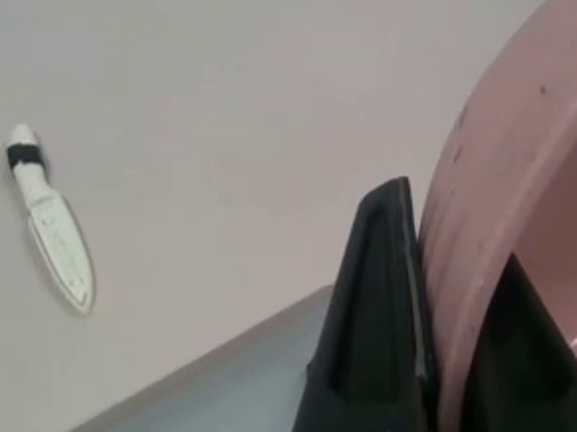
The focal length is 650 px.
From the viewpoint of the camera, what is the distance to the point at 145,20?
0.715 meters

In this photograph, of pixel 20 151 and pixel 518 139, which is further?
pixel 20 151

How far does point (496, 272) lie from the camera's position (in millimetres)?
73

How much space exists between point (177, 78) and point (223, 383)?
1.019ft

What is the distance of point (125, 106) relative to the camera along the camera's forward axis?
0.591 m

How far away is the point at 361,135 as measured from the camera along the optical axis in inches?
21.62

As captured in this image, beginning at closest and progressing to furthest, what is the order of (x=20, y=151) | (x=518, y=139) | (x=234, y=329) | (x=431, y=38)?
(x=518, y=139)
(x=234, y=329)
(x=20, y=151)
(x=431, y=38)

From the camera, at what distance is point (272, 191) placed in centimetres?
49.6

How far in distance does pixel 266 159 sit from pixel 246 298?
150 millimetres

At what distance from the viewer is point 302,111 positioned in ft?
1.900

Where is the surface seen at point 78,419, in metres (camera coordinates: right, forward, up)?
(-0.111, 0.355, -0.109)

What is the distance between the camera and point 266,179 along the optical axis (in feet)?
1.662

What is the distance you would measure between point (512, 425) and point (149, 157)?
48.8 cm

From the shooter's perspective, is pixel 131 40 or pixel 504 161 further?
pixel 131 40

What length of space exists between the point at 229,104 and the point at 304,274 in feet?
0.738

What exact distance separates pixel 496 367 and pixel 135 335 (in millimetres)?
342

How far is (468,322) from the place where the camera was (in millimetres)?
75

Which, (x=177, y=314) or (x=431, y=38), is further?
(x=431, y=38)

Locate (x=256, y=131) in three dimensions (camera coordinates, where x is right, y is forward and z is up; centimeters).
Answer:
(-2.5, 55.8, 7.1)

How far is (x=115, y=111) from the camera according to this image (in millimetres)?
586

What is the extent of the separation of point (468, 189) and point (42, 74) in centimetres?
62.5

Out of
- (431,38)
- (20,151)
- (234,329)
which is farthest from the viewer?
(431,38)

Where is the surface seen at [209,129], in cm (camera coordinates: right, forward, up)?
(-6.5, 56.1, 7.3)
